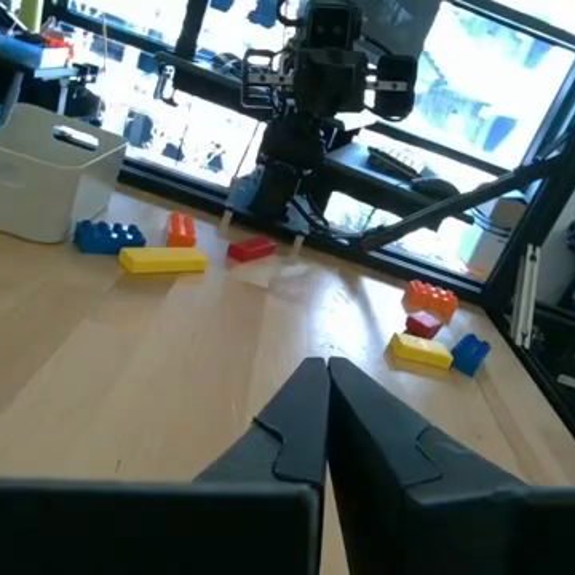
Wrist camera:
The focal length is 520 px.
Operator: Is the yellow block at (146, 261) closest to the left or right edge of the photo?
Robot: Left.
Operator: From the camera's view, which way would the yellow block at (146, 261) have to be slid to move it away from the gripper, left or right?
Robot: Left.
